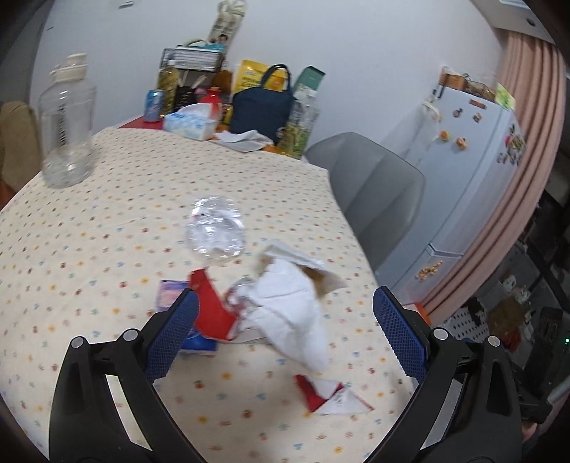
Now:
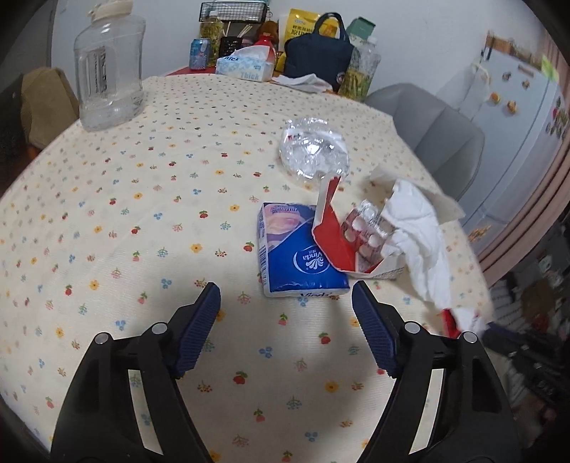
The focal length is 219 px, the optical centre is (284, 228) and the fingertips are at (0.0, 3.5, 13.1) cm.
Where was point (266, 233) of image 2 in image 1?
[159, 305]
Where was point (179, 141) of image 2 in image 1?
[114, 213]
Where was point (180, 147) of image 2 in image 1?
[113, 220]
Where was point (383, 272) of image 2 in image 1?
[247, 340]
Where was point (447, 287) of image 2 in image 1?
[325, 352]
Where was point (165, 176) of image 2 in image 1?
[100, 248]
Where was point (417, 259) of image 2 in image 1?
[280, 331]
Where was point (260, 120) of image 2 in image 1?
[185, 190]
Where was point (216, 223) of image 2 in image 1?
[131, 292]
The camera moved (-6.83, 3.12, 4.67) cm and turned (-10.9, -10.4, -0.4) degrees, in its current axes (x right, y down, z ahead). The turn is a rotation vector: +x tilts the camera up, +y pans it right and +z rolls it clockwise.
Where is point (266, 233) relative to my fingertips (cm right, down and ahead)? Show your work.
Same point in image 1: (159, 305)
Lens distortion: too large to triangulate
Depth by eye ≈ 14.5 cm
Right of the camera = (x - centre x) · depth / focal length = (266 - 284) · 14.5 / 219 = -1.2 cm
Down from the camera = (y - centre y) · depth / focal length = (233 - 228) · 14.5 / 219 = 0.3 cm
From the fingertips = (right, down, depth) - fingertips = (-1.2, 0.3, 14.5) - (0.0, 3.5, 13.1) = (-1.2, -3.2, 1.4) cm
Would the fingertips close on that exact spot? no
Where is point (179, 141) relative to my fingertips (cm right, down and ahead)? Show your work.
Same point in image 1: (114, 213)
Lens distortion: too large to triangulate
Depth by eye ≈ 22.3 cm
Right of the camera ≈ -12.4 cm
Down from the camera ≈ -10.2 cm
From the fingertips = (right, down, depth) - fingertips = (-12.4, -10.2, 22.3) - (0.0, 3.5, 13.1) = (-12.4, -13.7, 9.2) cm
Would the fingertips close on that exact spot? no
